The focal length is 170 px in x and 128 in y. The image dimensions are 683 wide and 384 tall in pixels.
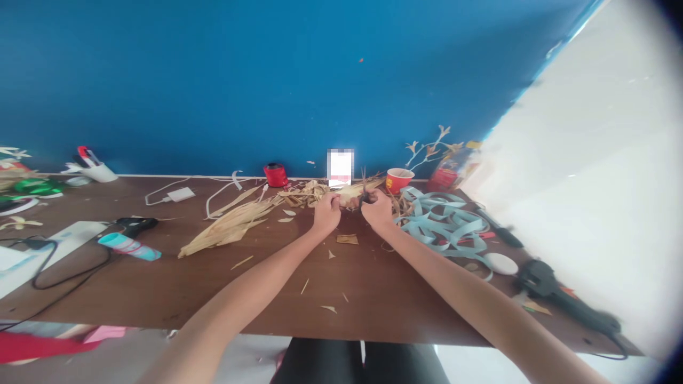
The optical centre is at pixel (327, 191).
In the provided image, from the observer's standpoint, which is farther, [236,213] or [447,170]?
[447,170]

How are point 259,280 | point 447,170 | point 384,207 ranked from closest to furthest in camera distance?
point 259,280 < point 384,207 < point 447,170

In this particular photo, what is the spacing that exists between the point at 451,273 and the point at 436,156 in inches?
15.58

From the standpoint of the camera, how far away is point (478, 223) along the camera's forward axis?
14.89 inches

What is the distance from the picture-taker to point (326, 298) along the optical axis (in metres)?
0.282

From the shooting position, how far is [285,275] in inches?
11.68

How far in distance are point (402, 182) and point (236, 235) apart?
461 mm

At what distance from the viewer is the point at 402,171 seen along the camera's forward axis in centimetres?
50.3

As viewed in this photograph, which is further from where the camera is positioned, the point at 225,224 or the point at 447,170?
the point at 447,170

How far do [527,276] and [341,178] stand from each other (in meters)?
0.459

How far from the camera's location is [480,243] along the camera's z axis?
0.357m

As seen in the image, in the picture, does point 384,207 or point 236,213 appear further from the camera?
point 236,213

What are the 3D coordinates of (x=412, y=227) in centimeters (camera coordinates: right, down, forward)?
(20.3, 11.4, 39.9)

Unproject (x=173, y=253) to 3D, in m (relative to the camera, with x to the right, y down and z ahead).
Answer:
(-0.332, 0.178, 0.360)

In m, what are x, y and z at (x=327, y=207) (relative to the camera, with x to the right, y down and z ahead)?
(0.000, 0.047, 0.383)

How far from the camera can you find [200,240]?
361mm

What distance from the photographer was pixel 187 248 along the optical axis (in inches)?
13.81

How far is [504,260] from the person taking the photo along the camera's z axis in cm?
32.0

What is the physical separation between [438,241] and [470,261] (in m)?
0.070

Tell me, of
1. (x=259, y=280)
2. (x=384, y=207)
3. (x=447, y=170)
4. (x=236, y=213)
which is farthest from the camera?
(x=447, y=170)

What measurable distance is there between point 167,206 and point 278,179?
326mm

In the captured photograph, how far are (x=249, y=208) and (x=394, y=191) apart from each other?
41.5cm

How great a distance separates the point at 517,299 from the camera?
0.913ft
